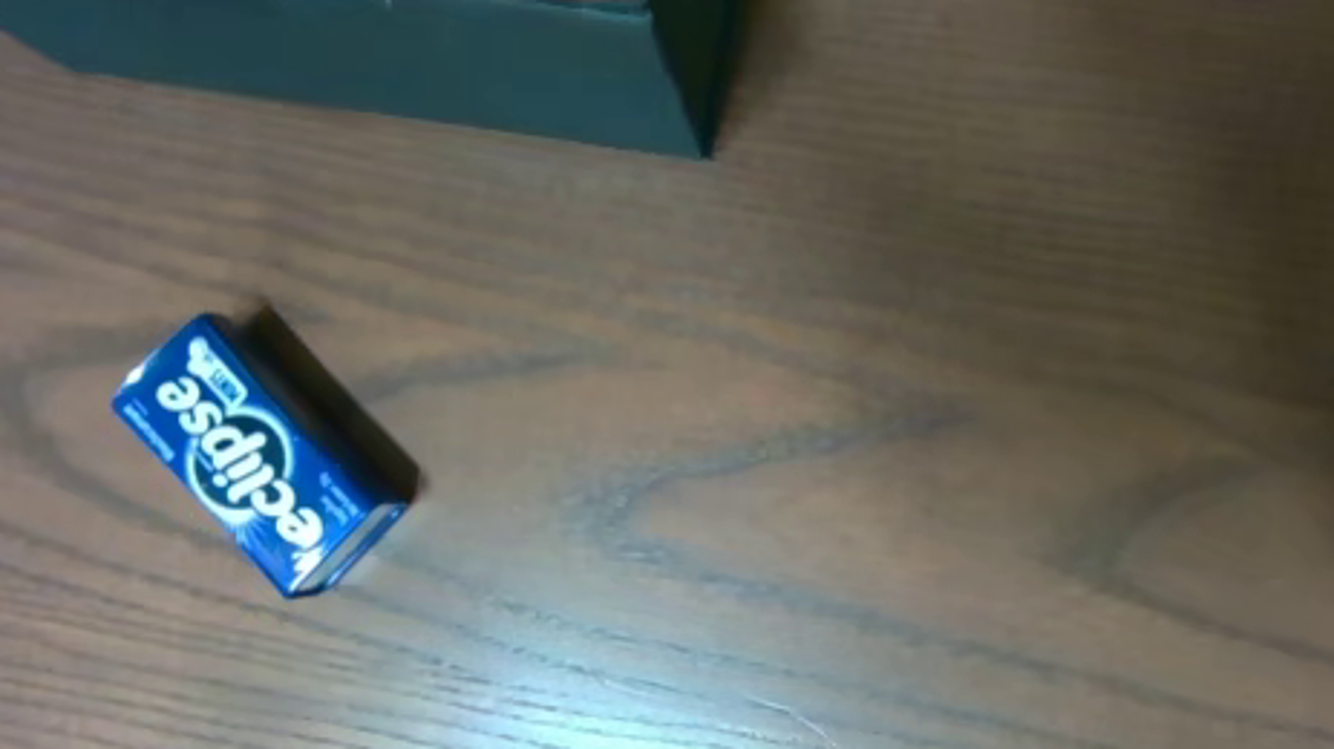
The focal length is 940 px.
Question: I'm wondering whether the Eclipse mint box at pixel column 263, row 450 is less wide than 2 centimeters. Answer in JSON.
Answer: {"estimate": false}

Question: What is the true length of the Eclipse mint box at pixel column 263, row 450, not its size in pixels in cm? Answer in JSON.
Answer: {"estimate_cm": 7.8}

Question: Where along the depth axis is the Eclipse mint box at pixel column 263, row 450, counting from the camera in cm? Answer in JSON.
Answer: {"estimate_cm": 25.2}

